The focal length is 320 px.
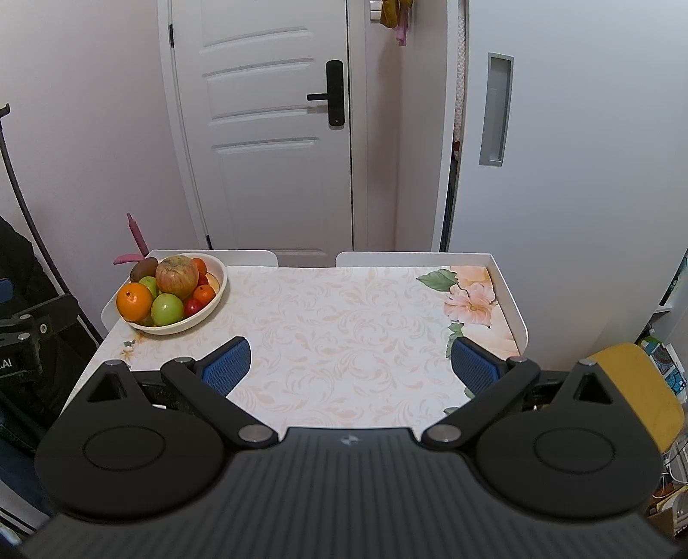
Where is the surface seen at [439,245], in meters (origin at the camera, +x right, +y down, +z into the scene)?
(0.180, -0.037, 0.617)

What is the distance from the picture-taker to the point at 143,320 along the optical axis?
0.420m

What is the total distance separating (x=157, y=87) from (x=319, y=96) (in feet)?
2.409

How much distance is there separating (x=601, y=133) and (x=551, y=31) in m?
0.225

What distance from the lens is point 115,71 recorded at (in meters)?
0.778

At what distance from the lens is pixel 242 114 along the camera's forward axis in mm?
1218

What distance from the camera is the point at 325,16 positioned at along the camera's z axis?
96.7 cm

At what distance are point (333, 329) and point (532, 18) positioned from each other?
60.5 centimetres

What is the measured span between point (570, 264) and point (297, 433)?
785mm

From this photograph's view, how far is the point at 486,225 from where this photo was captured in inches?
22.96

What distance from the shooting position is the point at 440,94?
1.558 ft

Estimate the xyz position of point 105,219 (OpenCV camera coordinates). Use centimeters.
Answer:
(-85.5, -15.7, 88.3)

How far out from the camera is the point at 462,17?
37.6 centimetres

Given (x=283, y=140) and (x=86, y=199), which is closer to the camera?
(x=86, y=199)

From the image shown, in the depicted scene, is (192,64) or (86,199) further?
(192,64)

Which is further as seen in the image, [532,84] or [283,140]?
[283,140]

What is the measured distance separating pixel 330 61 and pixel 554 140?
3.075 feet

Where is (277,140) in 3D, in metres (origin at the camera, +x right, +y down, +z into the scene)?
(-0.303, -0.531, 1.289)

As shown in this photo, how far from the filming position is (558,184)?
0.520 metres

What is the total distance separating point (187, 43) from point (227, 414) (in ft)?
5.008

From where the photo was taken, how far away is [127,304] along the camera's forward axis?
392mm

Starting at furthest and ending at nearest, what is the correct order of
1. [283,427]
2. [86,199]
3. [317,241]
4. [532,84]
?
[317,241], [86,199], [532,84], [283,427]

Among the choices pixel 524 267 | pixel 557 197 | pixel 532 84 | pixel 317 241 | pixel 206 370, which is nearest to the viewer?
pixel 206 370
